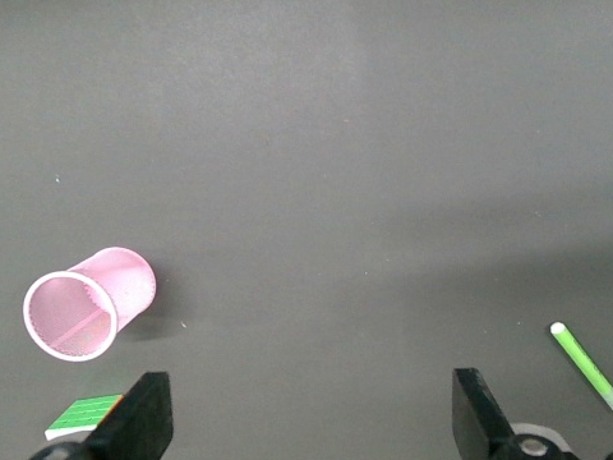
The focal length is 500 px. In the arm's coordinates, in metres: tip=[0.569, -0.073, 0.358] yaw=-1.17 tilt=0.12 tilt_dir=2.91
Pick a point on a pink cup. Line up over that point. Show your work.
Pink cup: pixel (78, 307)
Going straight down, the gripper lands at: (359, 213)
Error right in the picture ≈ -0.296 m
Error up in the picture ≈ -0.093 m
Picture right, in the arm's axes = (cos(yaw), sin(yaw)) = (cos(-1.17), sin(-1.17)) = (0.390, -0.921)
Picture up, in the arm's axes = (-sin(yaw), cos(yaw)) = (0.921, 0.390)
Move = error right × picture right + error up × picture up = -0.296 × (0.390, -0.921) + (-0.093) × (0.921, 0.390) = (-0.201, 0.236) m
Target = tip + move = (0.569, -0.073) + (-0.201, 0.236) = (0.368, 0.163) m
Distance to move = √((-0.201)² + 0.236²) = 0.310 m
Lined up before the move (within 0.02 m)? 0.310 ≥ 0.02, so no
